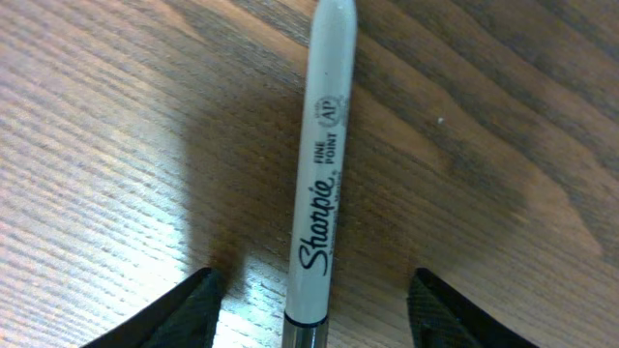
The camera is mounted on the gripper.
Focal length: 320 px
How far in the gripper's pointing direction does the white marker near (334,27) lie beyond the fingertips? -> About 1.0 cm, forward only.
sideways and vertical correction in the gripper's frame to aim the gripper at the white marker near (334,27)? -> It's 0.6 cm to the right and 7.1 cm up.
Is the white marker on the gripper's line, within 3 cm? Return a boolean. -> false
